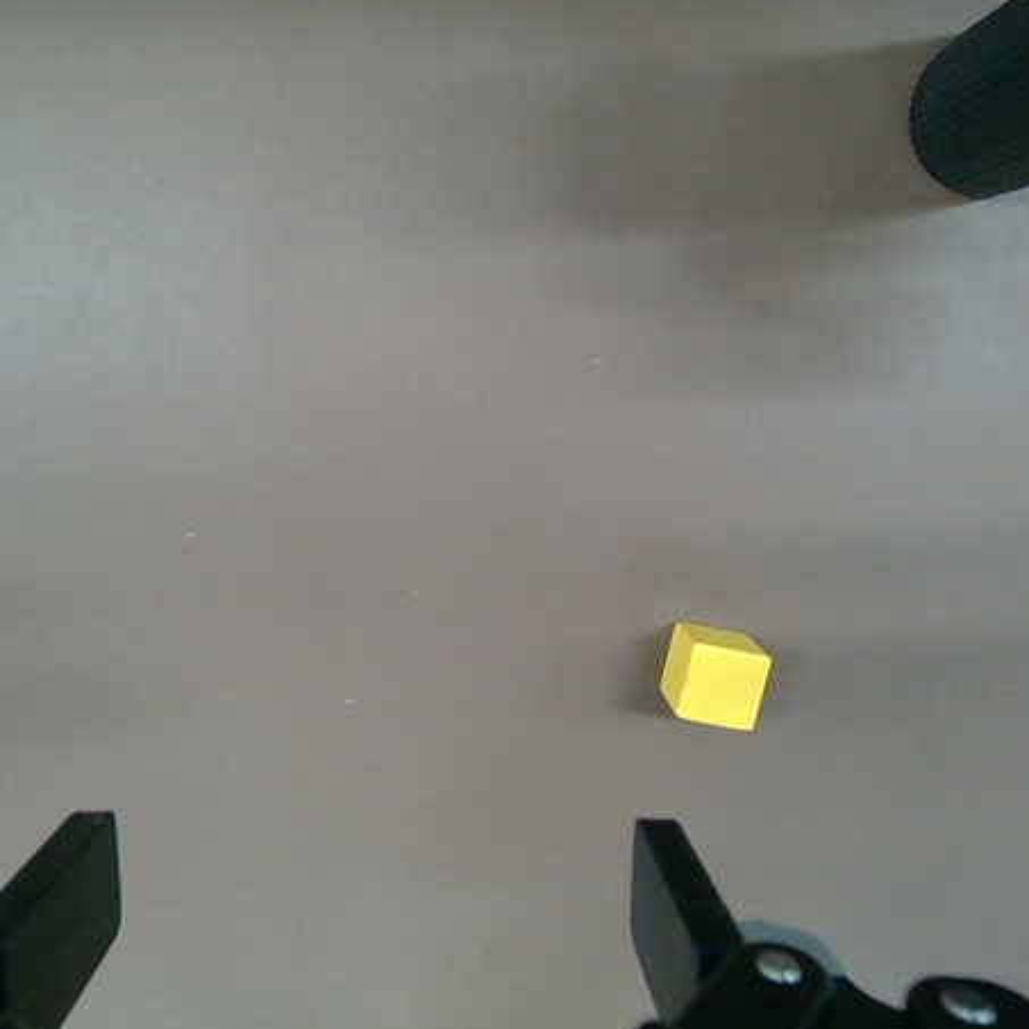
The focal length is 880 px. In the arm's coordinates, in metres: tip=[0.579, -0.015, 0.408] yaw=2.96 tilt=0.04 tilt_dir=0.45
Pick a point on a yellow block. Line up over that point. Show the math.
Yellow block: pixel (716, 671)
Where the gripper would land: (441, 524)
Error right in the image ~ 0.167 m
Error up in the image ~ -0.085 m
Image right, in the arm's axes = (cos(yaw), sin(yaw)) = (cos(2.96), sin(2.96)) = (-0.984, 0.181)
Image up, in the arm's axes = (-sin(yaw), cos(yaw)) = (-0.181, -0.984)
Move = error right * image right + error up * image up = 0.167 * (-0.984, 0.181) + (-0.085) * (-0.181, -0.984) = (-0.149, 0.114) m
New position = tip + move = (0.579, -0.015) + (-0.149, 0.114) = (0.430, 0.099) m
Length of the move = sqrt((-0.149)**2 + 0.114**2) = 0.188 m
Already lined up (within 0.02 m)? 0.188 >= 0.02, so no
